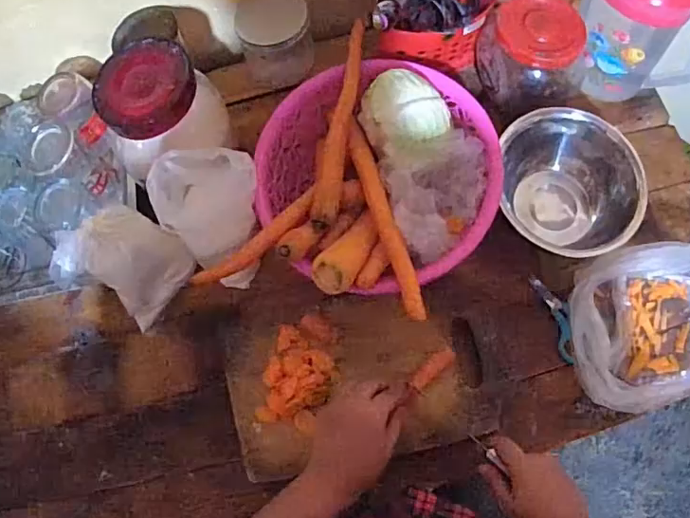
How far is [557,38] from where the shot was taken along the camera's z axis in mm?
594

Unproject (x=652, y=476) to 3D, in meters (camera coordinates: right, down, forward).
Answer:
(0.801, 0.574, 1.311)

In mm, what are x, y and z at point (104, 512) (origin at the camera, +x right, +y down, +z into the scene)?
(-294, 293, 606)

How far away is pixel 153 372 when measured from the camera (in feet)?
2.106

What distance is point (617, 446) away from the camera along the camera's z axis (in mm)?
1348

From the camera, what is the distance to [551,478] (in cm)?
48.4

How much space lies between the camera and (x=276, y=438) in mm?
591

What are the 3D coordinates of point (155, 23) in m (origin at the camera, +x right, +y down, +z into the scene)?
(-0.225, -0.271, 0.615)

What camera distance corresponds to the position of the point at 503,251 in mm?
659

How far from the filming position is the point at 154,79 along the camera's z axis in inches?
20.64

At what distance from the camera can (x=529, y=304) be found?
0.638m

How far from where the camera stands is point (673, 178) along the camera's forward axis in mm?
678
